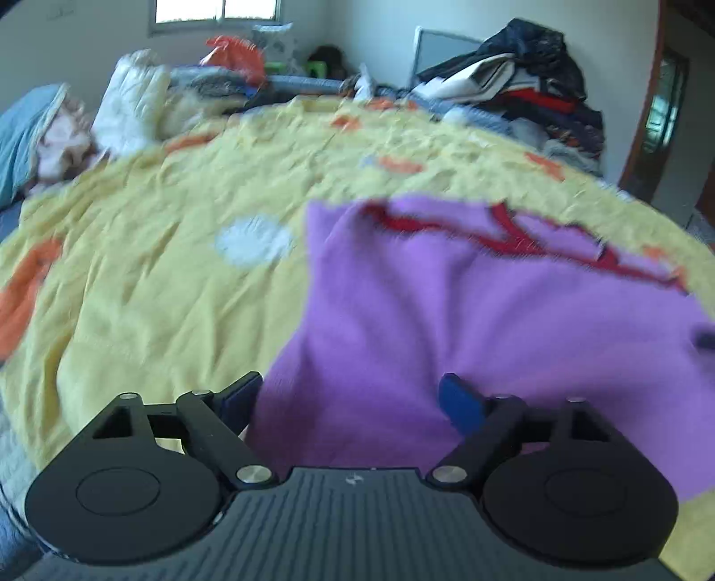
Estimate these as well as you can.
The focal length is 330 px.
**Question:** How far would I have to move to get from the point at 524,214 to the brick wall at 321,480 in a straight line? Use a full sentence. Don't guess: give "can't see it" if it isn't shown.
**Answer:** can't see it

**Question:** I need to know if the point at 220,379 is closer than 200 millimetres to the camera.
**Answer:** yes

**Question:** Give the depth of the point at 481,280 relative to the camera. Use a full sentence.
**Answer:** The picture puts the point at 481,280 at a depth of 232 millimetres.

